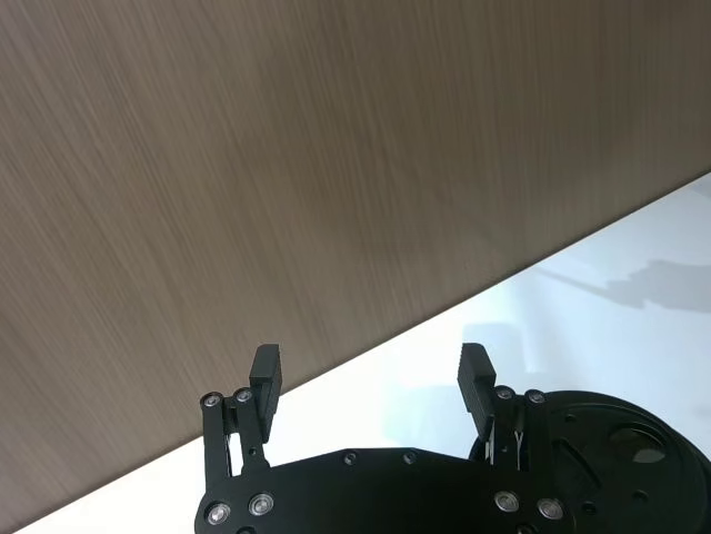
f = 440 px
The point at <197, 94> — depth?
Its depth is about 31.2 centimeters.
Distance of the point at <209, 185> from the lens?
33.5 centimeters, roughly.
Tell me if the point at <330, 411> is nearer to the camera than 20 centimeters.
no
Tell me how far into the scene the point at <363, 115> sits, measured from the camera.
Looks like 37.1 centimeters.
Any idea how far the point at <197, 94> is from the point at <363, 115>?
approx 13.4 centimeters
How much farther from the camera is the point at <593, 377> than the point at <127, 32>?
Approximately 5.0 centimeters.
Give the depth of the point at <377, 272> relative to the camera.
It's roughly 42.4 centimeters from the lens.
Please determine how far apart the point at <330, 411> and the point at <209, 185> are.
Roughly 21.3 centimeters.
